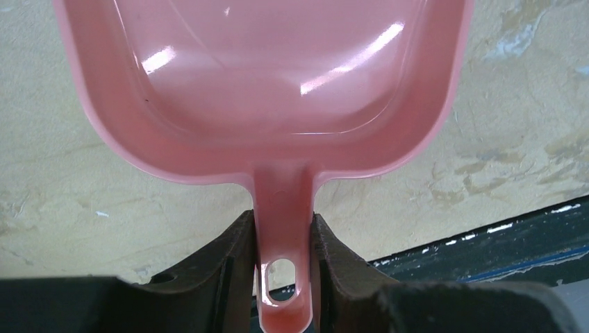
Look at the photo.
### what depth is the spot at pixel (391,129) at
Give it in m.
The spot at pixel (391,129) sits about 0.14 m away.

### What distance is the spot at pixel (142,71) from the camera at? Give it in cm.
It's 13 cm away.

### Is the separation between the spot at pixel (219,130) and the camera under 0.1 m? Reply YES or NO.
NO

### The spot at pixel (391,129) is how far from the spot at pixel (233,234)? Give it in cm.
Estimated: 8 cm.

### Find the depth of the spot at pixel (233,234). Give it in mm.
I'd estimate 109 mm.

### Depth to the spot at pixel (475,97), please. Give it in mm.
Looks like 159 mm.

